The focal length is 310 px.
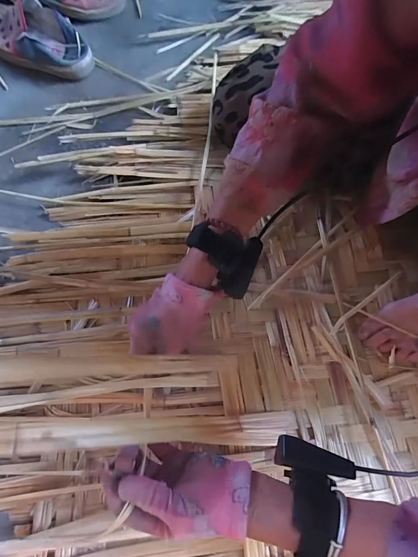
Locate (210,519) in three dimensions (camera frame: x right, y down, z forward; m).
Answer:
(0.001, 0.199, 0.229)

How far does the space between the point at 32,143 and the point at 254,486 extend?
0.62m

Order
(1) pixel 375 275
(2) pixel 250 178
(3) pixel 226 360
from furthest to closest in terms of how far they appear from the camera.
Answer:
(1) pixel 375 275, (3) pixel 226 360, (2) pixel 250 178

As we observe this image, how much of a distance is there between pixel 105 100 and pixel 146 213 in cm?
24.4

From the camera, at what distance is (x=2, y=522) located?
0.33 metres

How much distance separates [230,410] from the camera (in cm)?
37.4

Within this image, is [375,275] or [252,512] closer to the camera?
[252,512]

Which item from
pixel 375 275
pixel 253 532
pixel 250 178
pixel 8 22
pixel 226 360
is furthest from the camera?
pixel 8 22

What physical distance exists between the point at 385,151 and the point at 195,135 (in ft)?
0.93

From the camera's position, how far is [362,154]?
454mm

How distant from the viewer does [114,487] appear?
0.24 metres

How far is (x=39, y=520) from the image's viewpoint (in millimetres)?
326

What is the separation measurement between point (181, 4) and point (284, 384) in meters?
0.74

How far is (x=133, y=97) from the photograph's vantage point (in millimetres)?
604

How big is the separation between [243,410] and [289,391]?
0.220 ft

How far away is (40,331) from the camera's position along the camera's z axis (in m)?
0.42

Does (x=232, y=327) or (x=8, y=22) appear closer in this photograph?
(x=232, y=327)

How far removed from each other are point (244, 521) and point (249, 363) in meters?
0.20

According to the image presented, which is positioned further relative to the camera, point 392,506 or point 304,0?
point 304,0

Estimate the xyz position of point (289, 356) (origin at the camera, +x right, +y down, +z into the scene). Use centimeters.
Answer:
(10.9, 11.2, 42.3)

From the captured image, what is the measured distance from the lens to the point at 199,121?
1.871 ft

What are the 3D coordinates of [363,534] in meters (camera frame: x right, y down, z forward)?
(0.122, 0.203, 0.225)

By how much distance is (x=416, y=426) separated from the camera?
40.2 cm
